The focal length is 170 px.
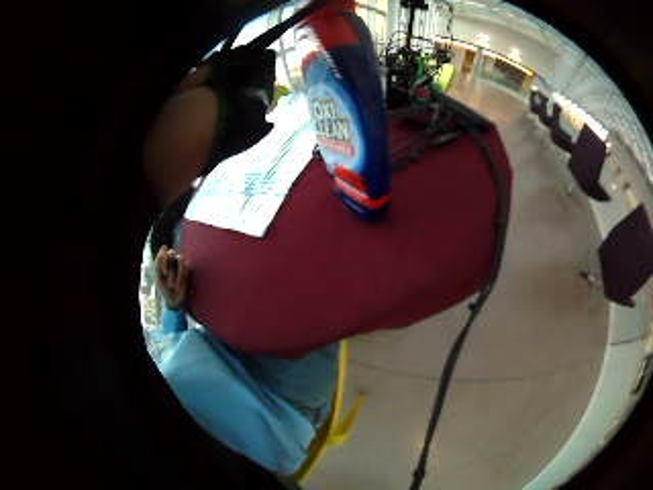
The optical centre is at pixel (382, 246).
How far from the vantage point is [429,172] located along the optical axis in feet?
0.692

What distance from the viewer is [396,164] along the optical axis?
21.0 cm
